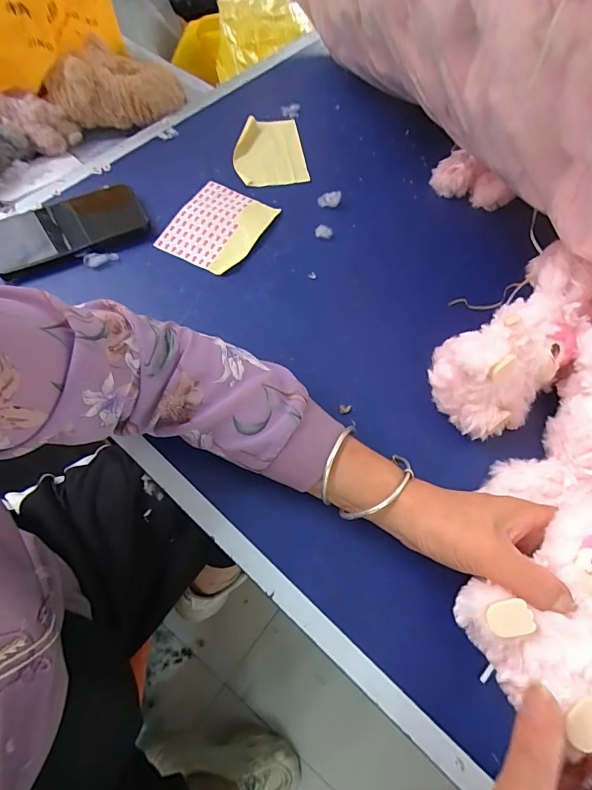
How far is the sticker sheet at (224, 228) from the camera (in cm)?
48.6
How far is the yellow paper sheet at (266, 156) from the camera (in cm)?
54.1
